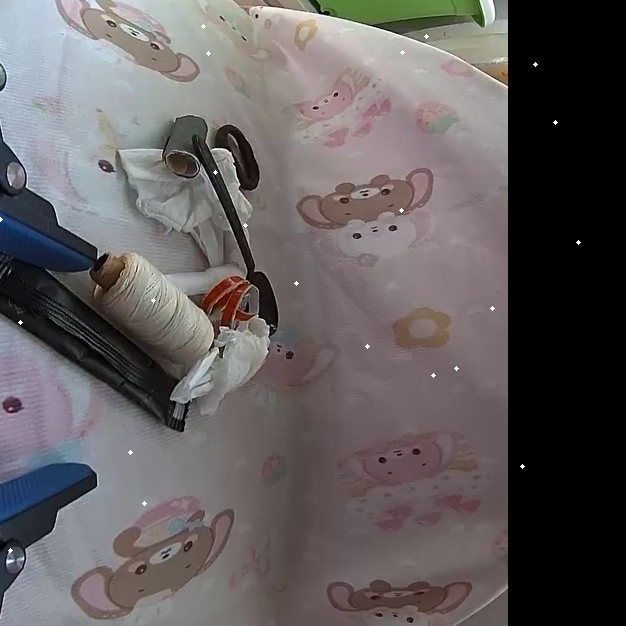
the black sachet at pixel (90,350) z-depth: 119 millimetres
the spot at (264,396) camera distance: 217 millimetres
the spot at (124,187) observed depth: 145 millimetres
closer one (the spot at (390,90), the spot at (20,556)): the spot at (20,556)
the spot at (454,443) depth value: 186 millimetres
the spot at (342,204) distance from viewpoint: 249 millimetres
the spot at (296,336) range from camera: 248 millimetres
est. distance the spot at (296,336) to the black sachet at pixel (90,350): 154 millimetres
